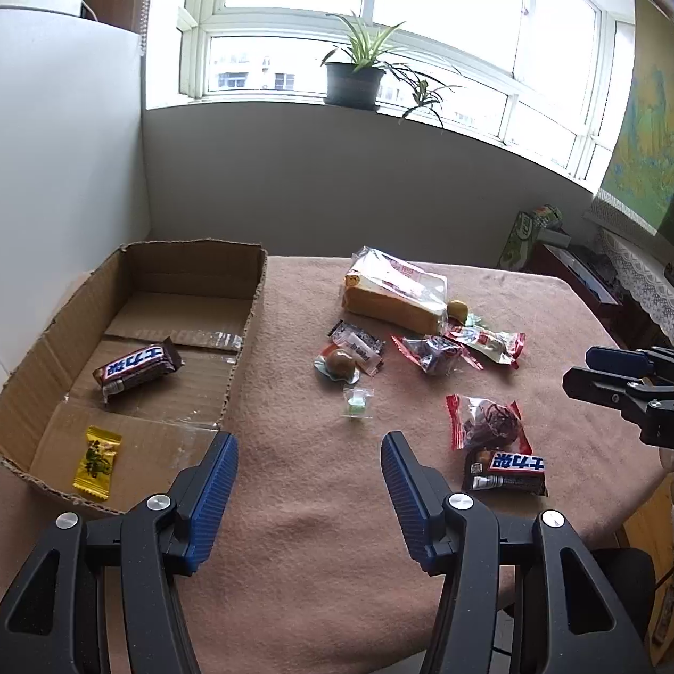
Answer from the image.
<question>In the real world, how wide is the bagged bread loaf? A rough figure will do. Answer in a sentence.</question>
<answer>It's about 11 centimeters across.</answer>
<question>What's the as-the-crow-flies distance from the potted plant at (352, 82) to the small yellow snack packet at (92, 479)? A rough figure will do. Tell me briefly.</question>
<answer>About 85 centimeters.</answer>
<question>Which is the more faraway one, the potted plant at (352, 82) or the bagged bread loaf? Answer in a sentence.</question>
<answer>The potted plant is the farther one.</answer>
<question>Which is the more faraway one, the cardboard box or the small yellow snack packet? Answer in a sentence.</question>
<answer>The cardboard box is deeper.</answer>
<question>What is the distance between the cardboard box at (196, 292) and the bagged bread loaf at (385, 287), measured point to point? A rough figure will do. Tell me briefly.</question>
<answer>Approximately 20 centimeters.</answer>
